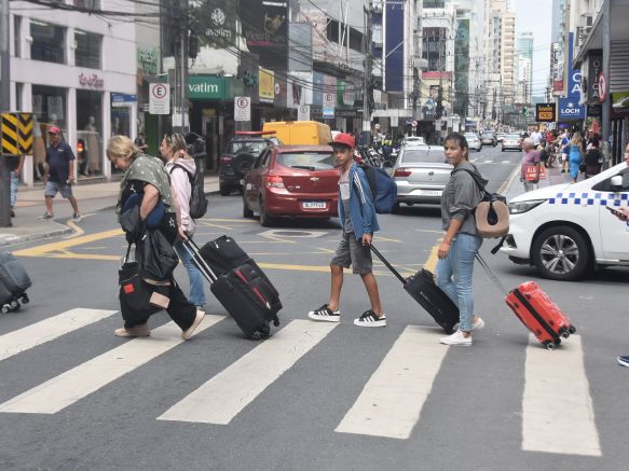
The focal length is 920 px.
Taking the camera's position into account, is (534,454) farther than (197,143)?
No

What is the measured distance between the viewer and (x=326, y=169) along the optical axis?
1768cm

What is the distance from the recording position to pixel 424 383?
267 inches

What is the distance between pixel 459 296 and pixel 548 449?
114 inches

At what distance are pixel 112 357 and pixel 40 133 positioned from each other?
22.4m

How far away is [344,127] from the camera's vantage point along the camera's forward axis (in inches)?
3147

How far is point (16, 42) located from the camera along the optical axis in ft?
89.5

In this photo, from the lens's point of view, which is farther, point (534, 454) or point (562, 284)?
point (562, 284)

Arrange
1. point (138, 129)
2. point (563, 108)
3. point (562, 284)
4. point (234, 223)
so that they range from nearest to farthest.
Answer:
point (562, 284)
point (234, 223)
point (138, 129)
point (563, 108)

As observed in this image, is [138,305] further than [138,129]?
No

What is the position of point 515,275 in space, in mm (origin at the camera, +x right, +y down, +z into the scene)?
(2661, 529, 12301)

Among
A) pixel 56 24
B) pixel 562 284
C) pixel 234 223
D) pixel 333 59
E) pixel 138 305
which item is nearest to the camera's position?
pixel 138 305

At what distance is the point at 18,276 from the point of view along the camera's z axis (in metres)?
9.37

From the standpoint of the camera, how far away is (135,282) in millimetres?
7922

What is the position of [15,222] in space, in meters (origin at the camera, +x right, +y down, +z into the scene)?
(-5.82, -0.25, 17.91)

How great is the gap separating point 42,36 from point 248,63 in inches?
718

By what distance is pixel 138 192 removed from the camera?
26.0 ft

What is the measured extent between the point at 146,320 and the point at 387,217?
41.3 feet

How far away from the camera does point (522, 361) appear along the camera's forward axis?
757cm

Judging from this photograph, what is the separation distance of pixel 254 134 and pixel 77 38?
6.73 meters

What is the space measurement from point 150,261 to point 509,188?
24082mm

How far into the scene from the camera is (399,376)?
6.95 meters

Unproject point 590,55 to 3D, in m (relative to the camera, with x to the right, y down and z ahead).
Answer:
(9.61, -6.27, 32.31)
